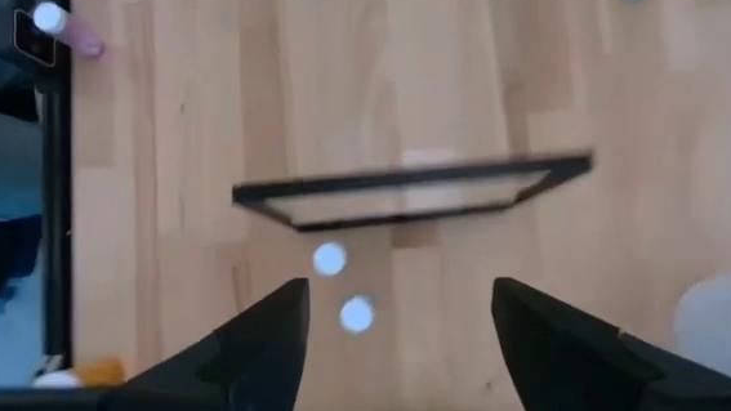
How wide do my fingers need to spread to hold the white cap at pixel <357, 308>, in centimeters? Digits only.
2.7
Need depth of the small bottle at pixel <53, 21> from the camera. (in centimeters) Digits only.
38.4
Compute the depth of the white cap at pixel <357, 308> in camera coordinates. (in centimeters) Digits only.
34.1
